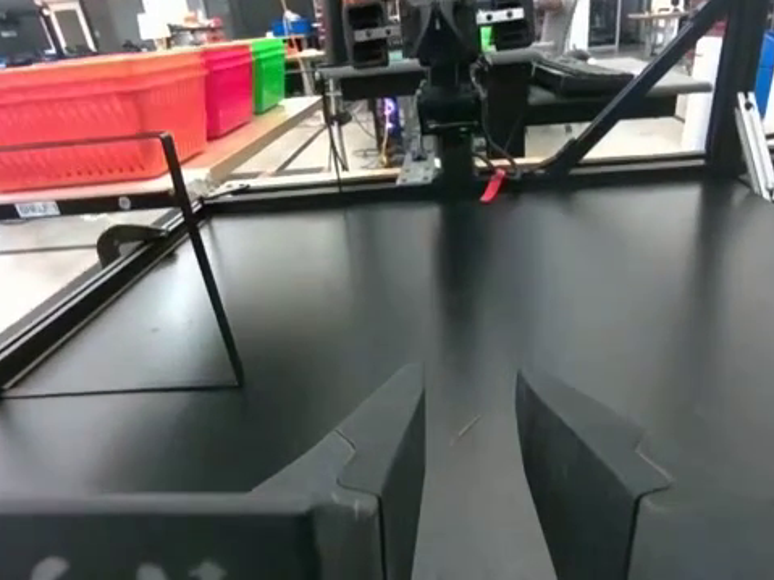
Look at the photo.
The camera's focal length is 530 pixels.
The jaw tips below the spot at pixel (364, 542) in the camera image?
No.

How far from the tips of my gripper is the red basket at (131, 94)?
About 321 mm.

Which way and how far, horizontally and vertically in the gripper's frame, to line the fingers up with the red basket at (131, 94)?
Left by 193 mm / up by 63 mm.

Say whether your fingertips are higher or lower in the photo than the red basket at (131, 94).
Lower.

